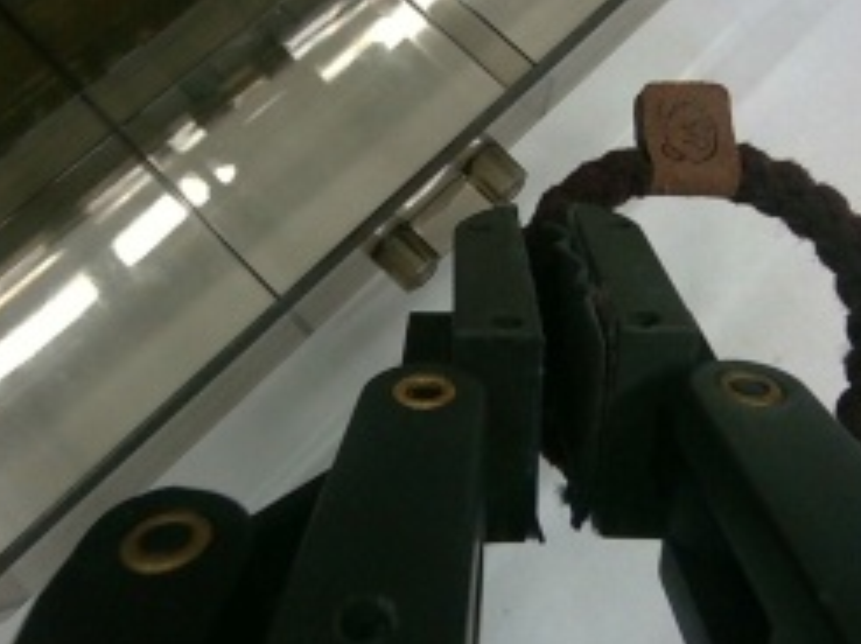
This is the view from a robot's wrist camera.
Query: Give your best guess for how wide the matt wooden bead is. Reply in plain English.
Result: That'd be about 13 millimetres.
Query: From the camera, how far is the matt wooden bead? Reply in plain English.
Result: 98 millimetres from the camera.
